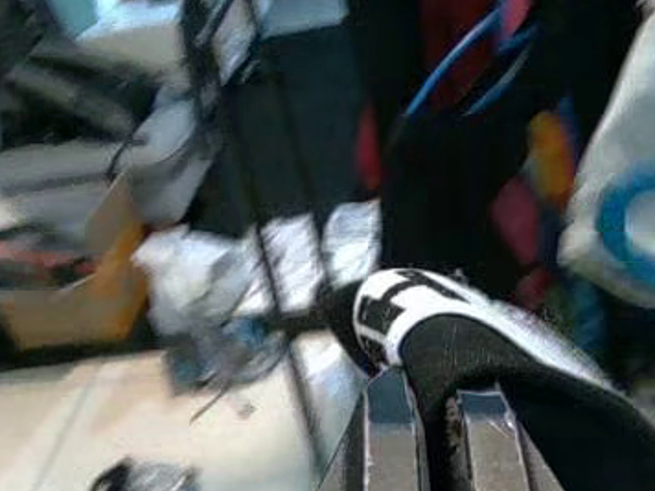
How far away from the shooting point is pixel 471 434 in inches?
3.06

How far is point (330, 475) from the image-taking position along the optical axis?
0.078 meters

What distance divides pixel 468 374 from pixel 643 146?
57.7 centimetres

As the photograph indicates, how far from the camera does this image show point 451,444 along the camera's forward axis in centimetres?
8.0

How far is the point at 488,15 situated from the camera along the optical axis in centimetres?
69.0

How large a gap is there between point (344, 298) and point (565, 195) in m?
0.628

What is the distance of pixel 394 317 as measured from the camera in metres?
0.120

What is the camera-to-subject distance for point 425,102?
26.42 inches

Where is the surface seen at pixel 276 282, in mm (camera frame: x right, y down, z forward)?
(-53, 39, 784)

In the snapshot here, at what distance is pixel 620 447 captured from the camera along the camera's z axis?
96 millimetres

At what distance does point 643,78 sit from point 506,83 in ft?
0.393

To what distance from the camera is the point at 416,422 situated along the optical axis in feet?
0.270

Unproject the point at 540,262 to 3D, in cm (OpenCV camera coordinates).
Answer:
(22.0, 1.7, 76.2)

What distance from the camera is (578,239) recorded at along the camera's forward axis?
0.613 m

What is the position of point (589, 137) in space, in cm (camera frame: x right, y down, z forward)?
(25.1, -10.4, 70.9)
